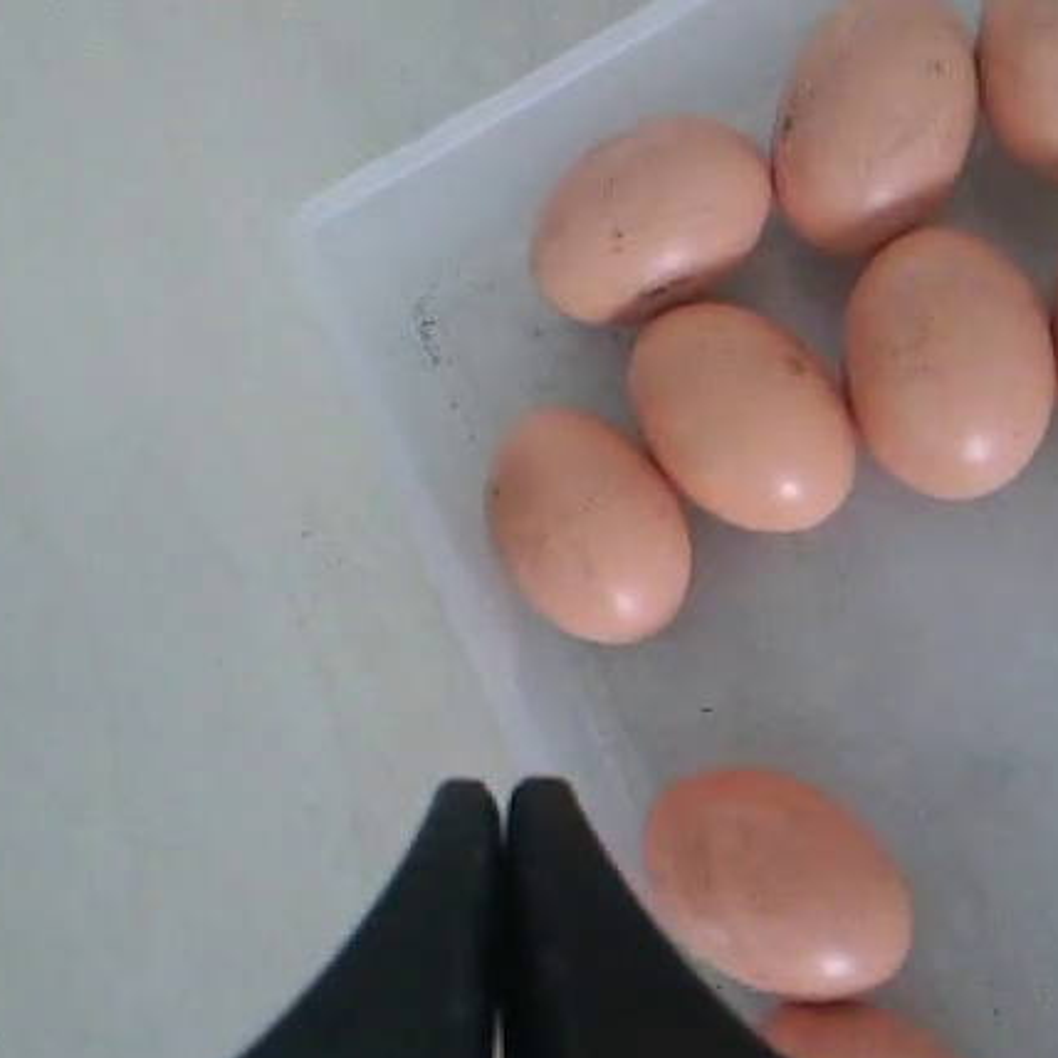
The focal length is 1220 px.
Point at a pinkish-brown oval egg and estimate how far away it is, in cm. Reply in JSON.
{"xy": [742, 414], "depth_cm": 26.0}
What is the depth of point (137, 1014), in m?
0.330
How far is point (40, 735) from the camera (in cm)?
34.4
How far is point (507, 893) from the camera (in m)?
0.099
